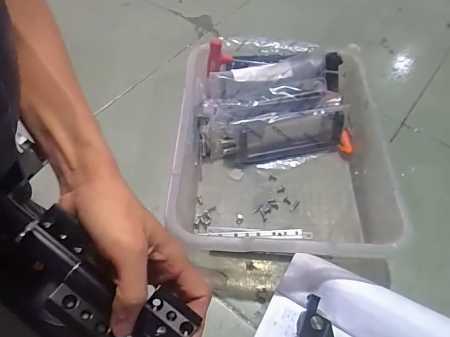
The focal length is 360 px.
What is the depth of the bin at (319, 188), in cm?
50.1
